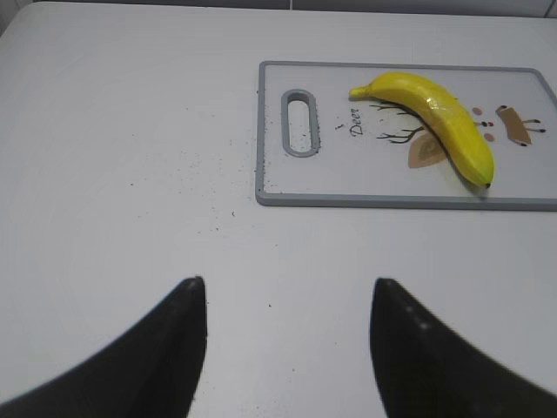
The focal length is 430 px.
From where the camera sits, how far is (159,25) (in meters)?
0.610

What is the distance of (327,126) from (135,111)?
220mm

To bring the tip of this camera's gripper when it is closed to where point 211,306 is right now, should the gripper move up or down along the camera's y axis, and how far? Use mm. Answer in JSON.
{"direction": "down", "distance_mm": 56}

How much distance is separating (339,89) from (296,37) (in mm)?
128

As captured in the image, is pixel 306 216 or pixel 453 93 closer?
pixel 306 216

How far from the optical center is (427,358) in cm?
8.1

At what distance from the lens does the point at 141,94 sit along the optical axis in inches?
20.18

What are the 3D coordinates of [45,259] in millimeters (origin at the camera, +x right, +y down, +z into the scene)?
(-201, 53, 367)

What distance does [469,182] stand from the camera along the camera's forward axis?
429mm

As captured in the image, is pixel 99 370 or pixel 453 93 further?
pixel 453 93

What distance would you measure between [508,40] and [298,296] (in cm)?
49.3

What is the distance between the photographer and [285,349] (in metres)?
0.324

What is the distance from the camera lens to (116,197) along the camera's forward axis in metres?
0.412

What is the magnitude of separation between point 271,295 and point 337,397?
90 millimetres

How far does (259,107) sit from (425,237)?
0.770 ft

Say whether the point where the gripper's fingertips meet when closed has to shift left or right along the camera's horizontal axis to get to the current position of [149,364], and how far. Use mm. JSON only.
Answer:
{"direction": "left", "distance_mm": 25}

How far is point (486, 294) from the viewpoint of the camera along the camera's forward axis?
356 mm

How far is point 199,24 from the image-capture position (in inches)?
24.19

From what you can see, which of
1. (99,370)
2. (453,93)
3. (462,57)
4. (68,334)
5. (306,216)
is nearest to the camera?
(99,370)

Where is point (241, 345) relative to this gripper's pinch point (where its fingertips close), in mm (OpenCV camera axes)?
(-32, 80, 205)

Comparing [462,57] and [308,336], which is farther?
[462,57]

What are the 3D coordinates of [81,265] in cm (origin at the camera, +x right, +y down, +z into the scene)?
(-16.9, 5.8, 36.5)

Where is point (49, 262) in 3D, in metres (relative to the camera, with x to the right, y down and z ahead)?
(-0.197, 0.056, 0.366)

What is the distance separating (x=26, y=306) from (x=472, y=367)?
1.173ft

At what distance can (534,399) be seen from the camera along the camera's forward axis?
67mm

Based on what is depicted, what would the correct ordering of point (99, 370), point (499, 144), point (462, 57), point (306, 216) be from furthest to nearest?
1. point (462, 57)
2. point (499, 144)
3. point (306, 216)
4. point (99, 370)

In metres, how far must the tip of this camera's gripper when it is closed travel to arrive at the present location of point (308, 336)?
0.224
